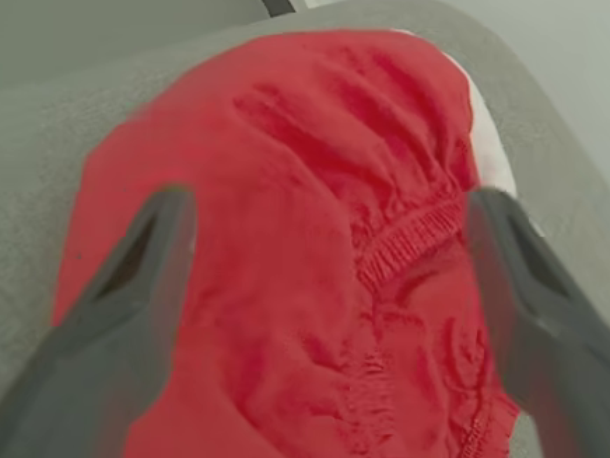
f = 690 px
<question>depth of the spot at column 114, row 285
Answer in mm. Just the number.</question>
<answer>87</answer>
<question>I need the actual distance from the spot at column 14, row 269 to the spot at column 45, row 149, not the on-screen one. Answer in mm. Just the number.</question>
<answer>49</answer>
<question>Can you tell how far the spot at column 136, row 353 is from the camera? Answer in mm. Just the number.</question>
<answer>81</answer>
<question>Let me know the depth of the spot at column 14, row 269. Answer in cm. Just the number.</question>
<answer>21.1</answer>
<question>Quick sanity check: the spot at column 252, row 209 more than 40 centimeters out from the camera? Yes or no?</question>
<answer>no</answer>
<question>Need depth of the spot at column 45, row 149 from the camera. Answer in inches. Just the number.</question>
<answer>9.3</answer>
